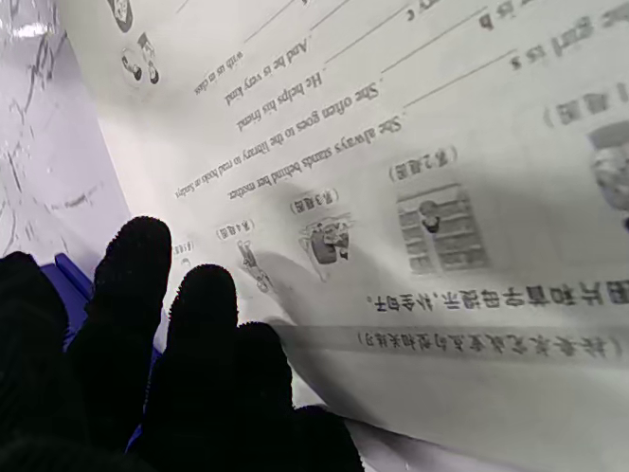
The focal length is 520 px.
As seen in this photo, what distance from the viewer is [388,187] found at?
12.7cm

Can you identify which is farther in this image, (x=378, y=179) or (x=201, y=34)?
(x=201, y=34)

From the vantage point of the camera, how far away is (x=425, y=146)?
118mm

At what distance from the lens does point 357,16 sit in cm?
12.0

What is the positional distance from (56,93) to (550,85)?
0.791ft

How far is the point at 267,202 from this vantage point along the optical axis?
0.518 feet

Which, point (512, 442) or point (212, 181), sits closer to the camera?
point (512, 442)

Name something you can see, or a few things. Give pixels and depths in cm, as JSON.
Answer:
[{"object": "white printed booklet", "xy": [448, 107], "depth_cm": 11.3}]

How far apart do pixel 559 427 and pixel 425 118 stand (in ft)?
0.220

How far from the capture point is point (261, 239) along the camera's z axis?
165 millimetres

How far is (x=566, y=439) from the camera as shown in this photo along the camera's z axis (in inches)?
4.61

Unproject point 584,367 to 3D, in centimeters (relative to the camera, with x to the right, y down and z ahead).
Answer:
(4.8, 2.4, 11.0)

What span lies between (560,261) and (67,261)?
0.919 feet

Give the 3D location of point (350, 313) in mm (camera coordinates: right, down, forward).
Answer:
(9, 21, 148)

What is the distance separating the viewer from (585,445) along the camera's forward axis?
11.5cm

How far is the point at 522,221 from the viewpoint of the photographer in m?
0.110

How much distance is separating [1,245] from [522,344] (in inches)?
18.79
